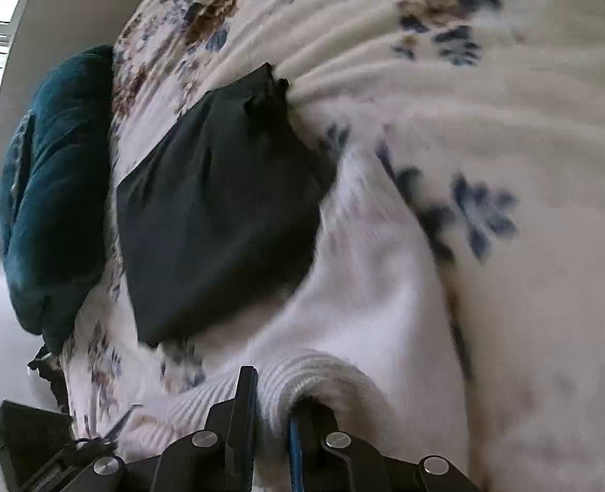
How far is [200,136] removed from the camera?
1.154 feet

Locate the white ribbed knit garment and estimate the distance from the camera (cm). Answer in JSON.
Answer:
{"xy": [376, 306], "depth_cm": 19.7}

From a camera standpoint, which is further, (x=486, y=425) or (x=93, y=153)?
(x=93, y=153)

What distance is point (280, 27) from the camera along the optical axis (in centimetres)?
30.9

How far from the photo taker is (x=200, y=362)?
359mm

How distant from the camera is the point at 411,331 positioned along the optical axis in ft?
0.572

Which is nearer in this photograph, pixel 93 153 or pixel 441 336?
pixel 441 336

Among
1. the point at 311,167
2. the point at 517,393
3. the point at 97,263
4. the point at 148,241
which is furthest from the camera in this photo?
the point at 97,263

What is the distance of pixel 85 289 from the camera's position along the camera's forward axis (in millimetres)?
647

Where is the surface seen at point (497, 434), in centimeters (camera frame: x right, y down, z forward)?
(13.5, 11.6, 15.4)

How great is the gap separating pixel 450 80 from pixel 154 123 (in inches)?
20.30

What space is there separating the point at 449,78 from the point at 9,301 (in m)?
2.372

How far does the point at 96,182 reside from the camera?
630mm

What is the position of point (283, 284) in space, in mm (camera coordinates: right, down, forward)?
(-17, 35, 289)

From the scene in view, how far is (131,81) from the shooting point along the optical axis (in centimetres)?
63.9

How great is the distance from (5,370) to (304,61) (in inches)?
85.30

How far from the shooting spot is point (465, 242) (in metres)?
0.194

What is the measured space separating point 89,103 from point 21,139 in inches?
9.28
